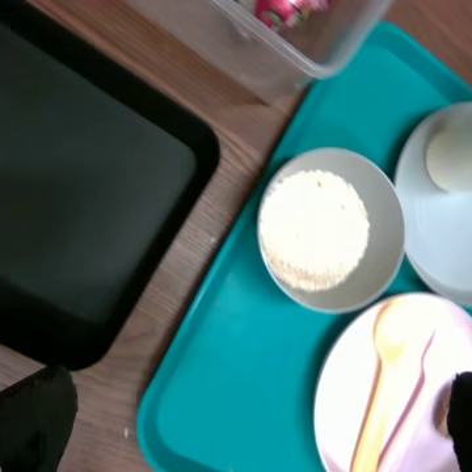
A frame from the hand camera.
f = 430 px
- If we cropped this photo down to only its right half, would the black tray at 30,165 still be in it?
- no
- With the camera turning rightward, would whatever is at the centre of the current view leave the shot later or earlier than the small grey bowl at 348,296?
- earlier
